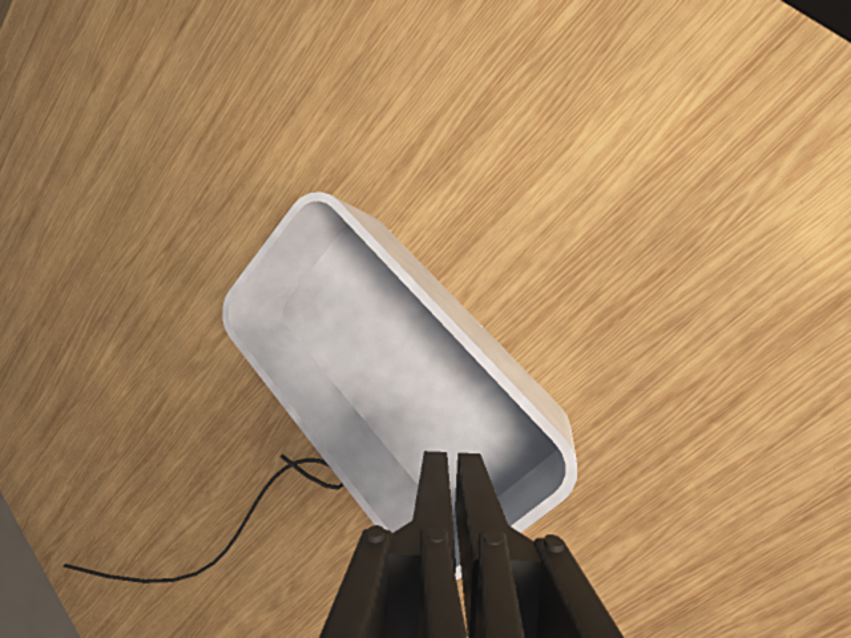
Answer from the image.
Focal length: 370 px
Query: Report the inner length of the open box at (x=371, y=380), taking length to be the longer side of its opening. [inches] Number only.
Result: 8.9
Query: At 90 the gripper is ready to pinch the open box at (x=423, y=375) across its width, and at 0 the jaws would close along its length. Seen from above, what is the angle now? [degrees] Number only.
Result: 43
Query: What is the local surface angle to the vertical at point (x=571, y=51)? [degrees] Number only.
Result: 90
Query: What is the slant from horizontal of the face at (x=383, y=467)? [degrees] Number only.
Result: 90
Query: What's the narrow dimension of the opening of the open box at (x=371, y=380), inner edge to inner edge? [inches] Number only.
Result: 4.5
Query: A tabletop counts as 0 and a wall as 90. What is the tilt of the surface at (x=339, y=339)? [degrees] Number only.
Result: 0
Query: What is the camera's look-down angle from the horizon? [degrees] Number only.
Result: 71
